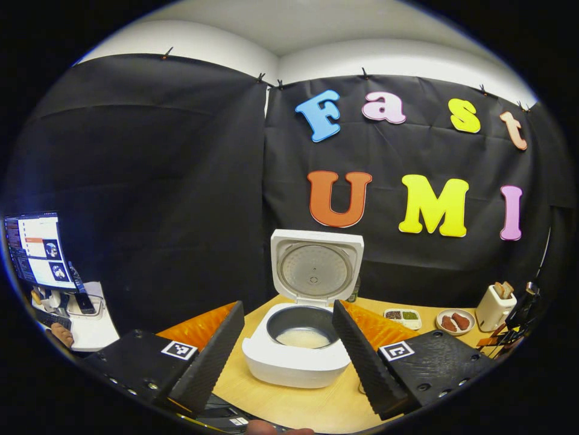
With the surface at x=332, y=292 set to zero depth, the surface at x=310, y=166 sits at 453 mm.
As the crow flies, the surface at x=332, y=292 to the surface at x=272, y=286 is 674 mm.
The distance from the surface at x=399, y=147 to the surface at x=310, y=166 is 451 mm.
Measured from the camera, the surface at x=399, y=147 is 713 mm away.
